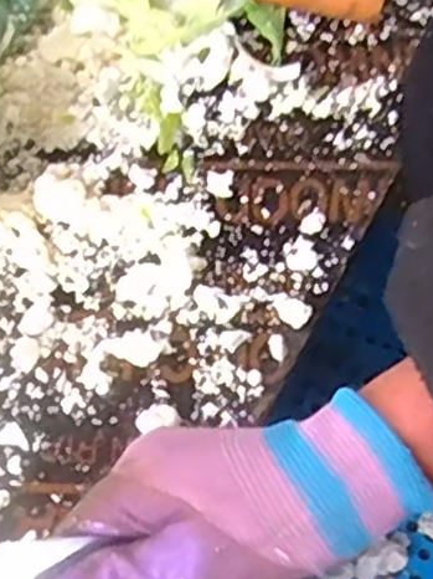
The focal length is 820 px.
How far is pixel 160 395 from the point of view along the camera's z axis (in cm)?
44.9

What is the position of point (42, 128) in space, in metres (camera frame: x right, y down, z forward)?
(-0.109, -0.101, 0.517)

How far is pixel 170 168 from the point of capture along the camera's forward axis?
50.5 cm

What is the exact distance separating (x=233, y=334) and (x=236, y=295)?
0.94 inches

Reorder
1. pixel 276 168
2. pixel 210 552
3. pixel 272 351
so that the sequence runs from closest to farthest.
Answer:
pixel 210 552 → pixel 272 351 → pixel 276 168

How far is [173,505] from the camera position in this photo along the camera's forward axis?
0.285 metres

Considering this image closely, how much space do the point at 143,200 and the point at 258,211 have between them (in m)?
0.070

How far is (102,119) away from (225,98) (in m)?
0.079

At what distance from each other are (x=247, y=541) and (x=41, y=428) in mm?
197

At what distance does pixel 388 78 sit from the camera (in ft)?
1.721

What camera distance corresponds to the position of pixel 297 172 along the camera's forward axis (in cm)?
50.3

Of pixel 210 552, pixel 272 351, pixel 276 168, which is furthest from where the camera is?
pixel 276 168

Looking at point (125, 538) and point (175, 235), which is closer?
point (125, 538)

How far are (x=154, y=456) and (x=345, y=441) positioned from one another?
0.070 meters

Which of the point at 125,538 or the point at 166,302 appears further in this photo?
the point at 166,302

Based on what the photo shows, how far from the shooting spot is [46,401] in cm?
45.0

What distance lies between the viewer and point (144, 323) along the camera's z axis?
46.5 centimetres

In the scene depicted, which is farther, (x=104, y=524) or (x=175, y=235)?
(x=175, y=235)

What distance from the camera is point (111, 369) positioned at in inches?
17.89

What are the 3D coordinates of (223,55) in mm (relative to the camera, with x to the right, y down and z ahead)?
(5, -148, 523)

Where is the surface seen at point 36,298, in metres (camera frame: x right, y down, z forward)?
(-0.104, 0.005, 0.474)

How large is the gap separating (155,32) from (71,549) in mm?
346

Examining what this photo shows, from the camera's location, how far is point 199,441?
0.302m
